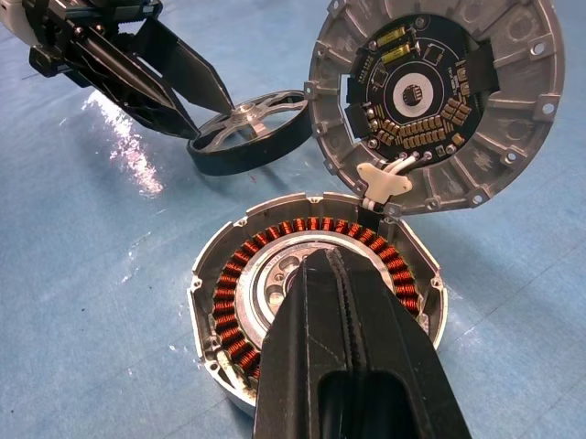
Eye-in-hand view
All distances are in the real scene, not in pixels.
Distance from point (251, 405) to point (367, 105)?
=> 4.8 in
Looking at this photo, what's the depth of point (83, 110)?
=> 12.6 in
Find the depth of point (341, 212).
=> 6.6 in
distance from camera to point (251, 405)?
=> 4.5 in
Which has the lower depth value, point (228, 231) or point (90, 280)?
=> point (228, 231)
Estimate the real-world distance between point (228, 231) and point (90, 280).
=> 3.6 in
